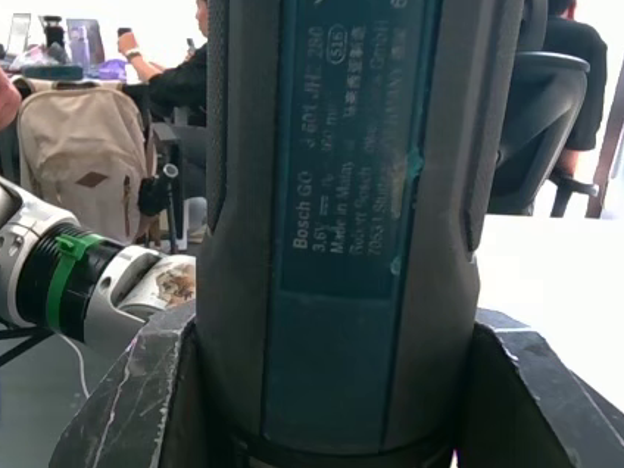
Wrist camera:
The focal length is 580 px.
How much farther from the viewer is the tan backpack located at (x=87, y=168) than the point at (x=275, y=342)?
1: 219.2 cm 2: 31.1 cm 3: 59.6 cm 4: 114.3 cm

4

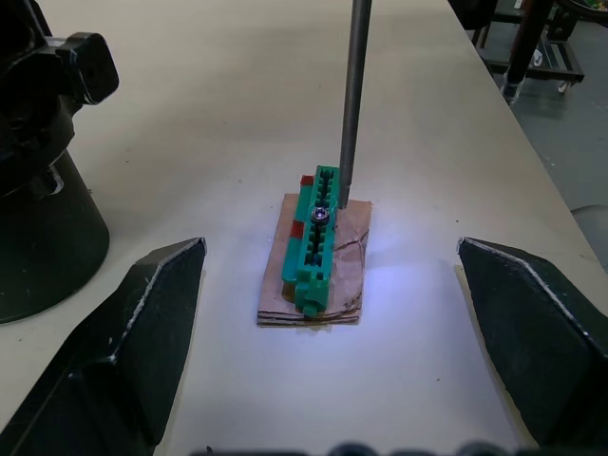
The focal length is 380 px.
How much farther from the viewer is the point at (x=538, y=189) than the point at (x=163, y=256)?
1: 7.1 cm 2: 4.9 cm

2

